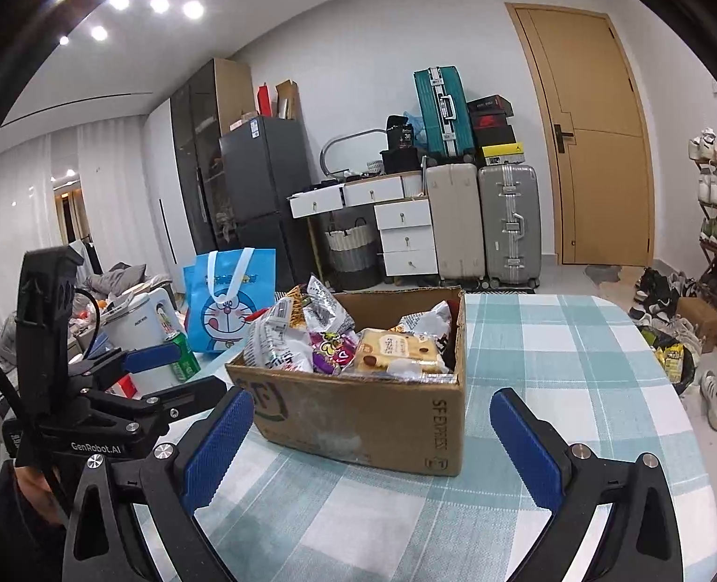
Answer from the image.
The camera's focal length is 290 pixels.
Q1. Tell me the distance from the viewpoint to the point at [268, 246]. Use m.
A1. 2.26 m

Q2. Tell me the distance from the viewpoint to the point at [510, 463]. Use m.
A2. 0.18 m

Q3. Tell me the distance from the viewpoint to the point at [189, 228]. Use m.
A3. 2.70 m

